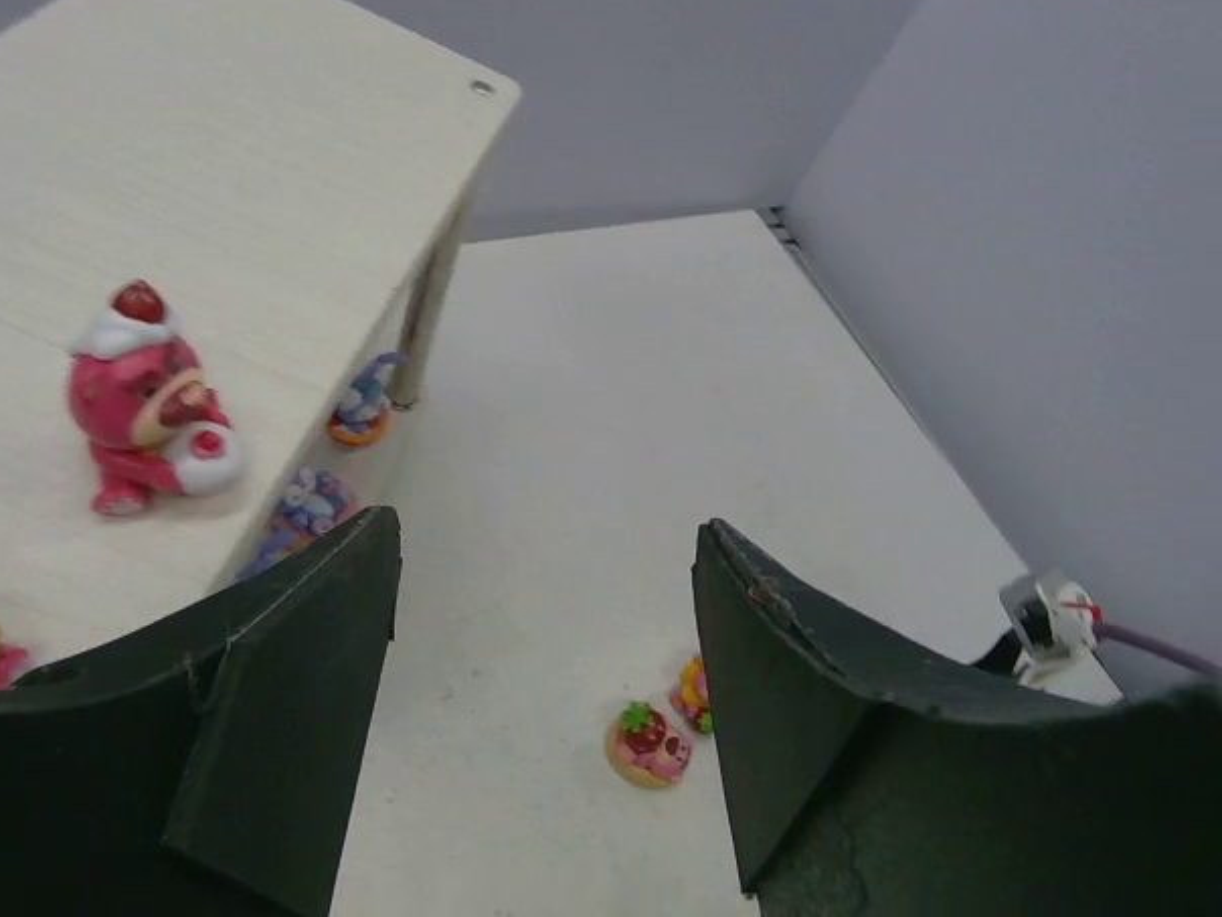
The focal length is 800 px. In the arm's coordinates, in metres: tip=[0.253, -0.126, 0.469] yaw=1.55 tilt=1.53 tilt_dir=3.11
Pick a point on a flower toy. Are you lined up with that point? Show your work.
Flower toy: at (361, 420)
Where the gripper would land if it went straight down: (336, 872)
Error right in the picture ≈ -0.042 m (measured in the arm's xy plane; from this camera angle, the point appears right of the landing spot)
Error up in the picture ≈ 0.261 m
Picture right, in the arm's axes = (cos(yaw), sin(yaw)) = (cos(1.55), sin(1.55)) = (0.021, 1.000)
Picture up, in the arm's axes = (-sin(yaw), cos(yaw)) = (-1.000, 0.021)
Move = error right · picture right + error up · picture up = -0.042 · (0.021, 1.000) + 0.261 · (-1.000, 0.021) = (-0.262, -0.037) m
New position = tip + move = (0.253, -0.126) + (-0.262, -0.037) = (-0.009, -0.163) m
Length of the move = √((-0.262)² + (-0.037)²) = 0.265 m
Lined up (within 0.02 m)? 0.265 ≥ 0.02, so no
